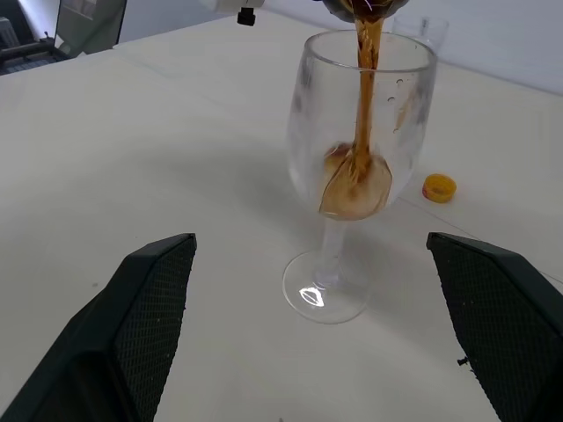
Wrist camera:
**how wide the small yellow cap is? A rough figure will do.**
30 mm

**Which is farther from the spot the photo was taken from, the small yellow cap or the drink?**
the small yellow cap

